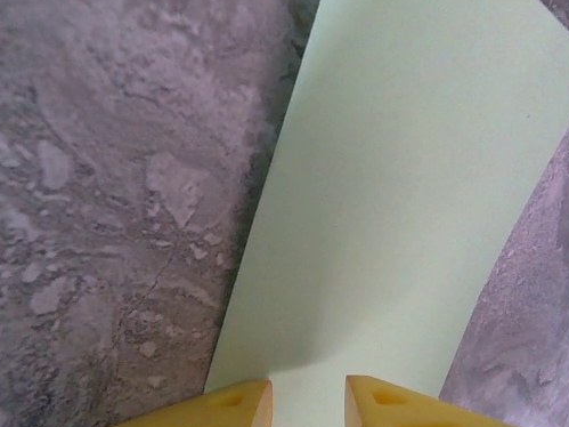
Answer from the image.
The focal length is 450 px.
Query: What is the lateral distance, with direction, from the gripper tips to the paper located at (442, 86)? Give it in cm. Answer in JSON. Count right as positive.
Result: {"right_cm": 2.8}
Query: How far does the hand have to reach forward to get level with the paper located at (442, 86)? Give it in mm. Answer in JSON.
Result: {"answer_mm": 27}
